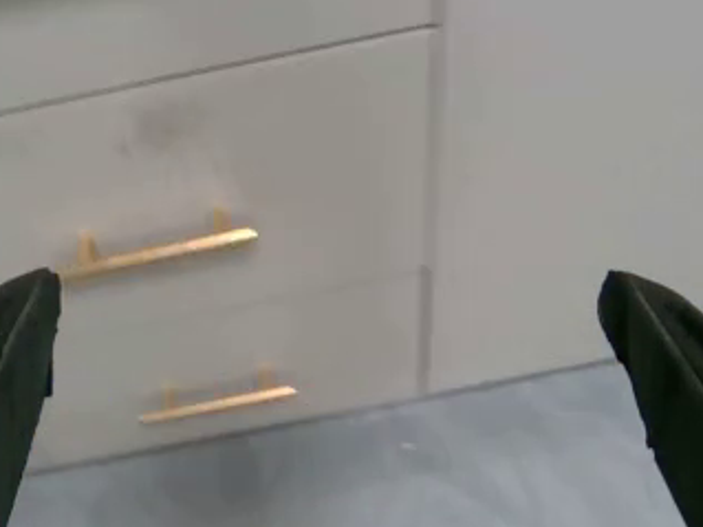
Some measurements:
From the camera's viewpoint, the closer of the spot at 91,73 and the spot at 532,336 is the spot at 91,73.
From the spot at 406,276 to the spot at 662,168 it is two hundred thirty-seven millimetres.
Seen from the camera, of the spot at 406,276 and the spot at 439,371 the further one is the spot at 439,371.
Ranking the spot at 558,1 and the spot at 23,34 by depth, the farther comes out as the spot at 558,1.
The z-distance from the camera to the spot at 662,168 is six hundred fifty-three millimetres.
